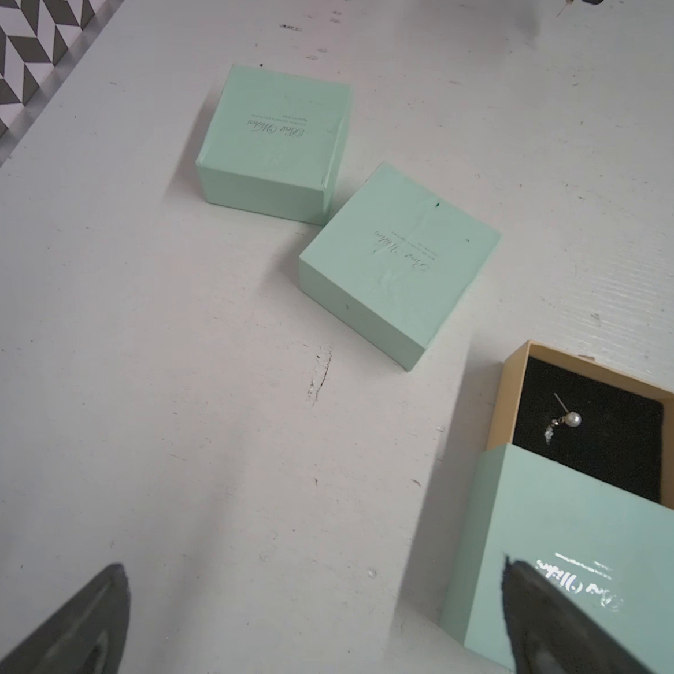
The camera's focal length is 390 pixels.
Question: If I poke the earring on its left side, will it slide toward the centre of the photo?
A. yes
B. no
Answer: B

Question: Does the right side of the frame lie nearer to the earring than the left side does?
A. yes
B. no
Answer: A

